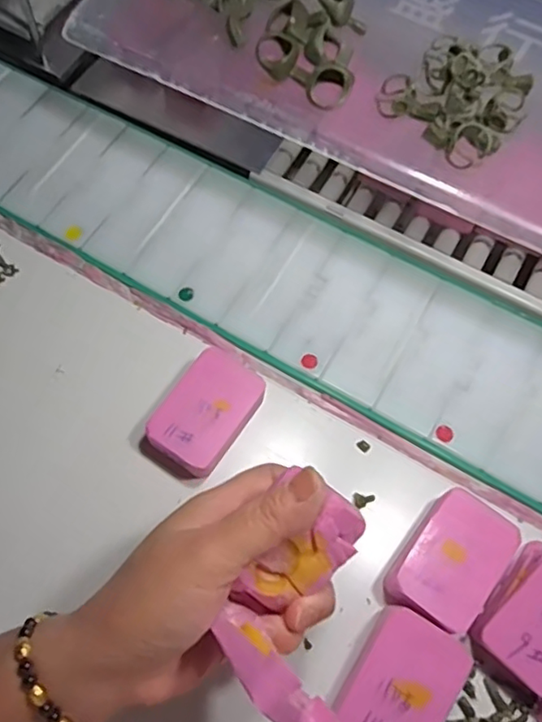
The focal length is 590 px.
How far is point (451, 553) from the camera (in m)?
0.32
